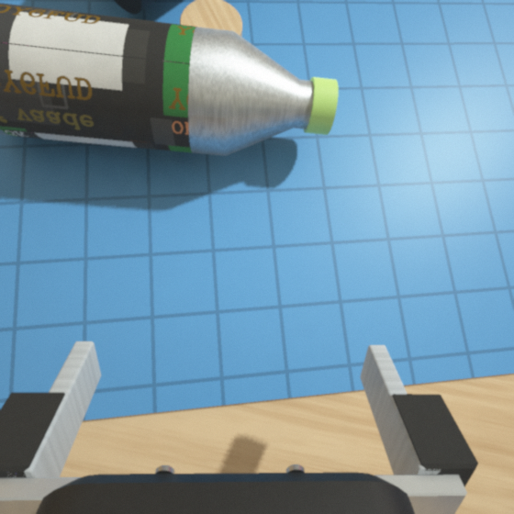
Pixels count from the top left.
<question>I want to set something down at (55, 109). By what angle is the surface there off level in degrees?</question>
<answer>About 62°.</answer>
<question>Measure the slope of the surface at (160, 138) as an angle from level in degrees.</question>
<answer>About 84°.</answer>
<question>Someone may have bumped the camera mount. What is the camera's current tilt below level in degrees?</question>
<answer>About 75°.</answer>
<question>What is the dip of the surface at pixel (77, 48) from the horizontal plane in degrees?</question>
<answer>About 10°.</answer>
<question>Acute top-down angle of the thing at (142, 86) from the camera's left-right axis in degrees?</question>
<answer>About 3°.</answer>
